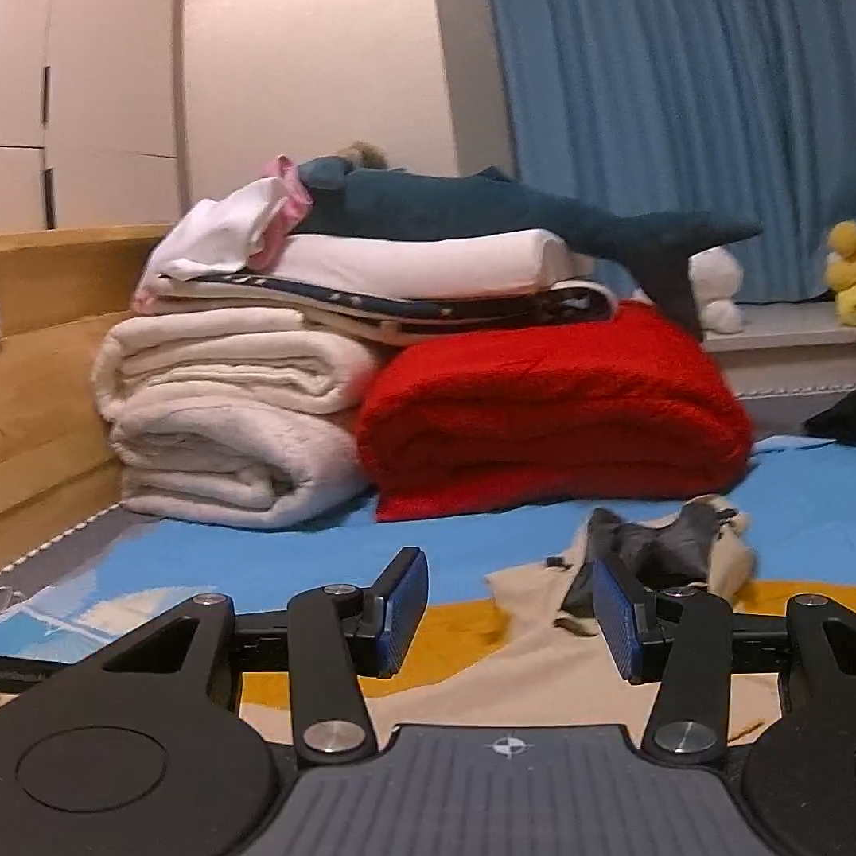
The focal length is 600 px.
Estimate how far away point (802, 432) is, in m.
0.95
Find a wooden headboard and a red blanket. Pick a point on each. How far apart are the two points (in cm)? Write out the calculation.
Wooden headboard: pixel (23, 477), depth ≈ 80.7 cm
Red blanket: pixel (606, 409), depth ≈ 76.0 cm
Difference across the image ≈ 101.3 cm
Depth difference = 80.7 - 76.0 = 4.7 cm
Straight-line distance = sqrt(difference across the image^2 + depth difference^2) = sqrt(101.3^2 + 4.7^2) = 101.4 cm
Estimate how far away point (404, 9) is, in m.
1.16
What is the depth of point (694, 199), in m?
1.77
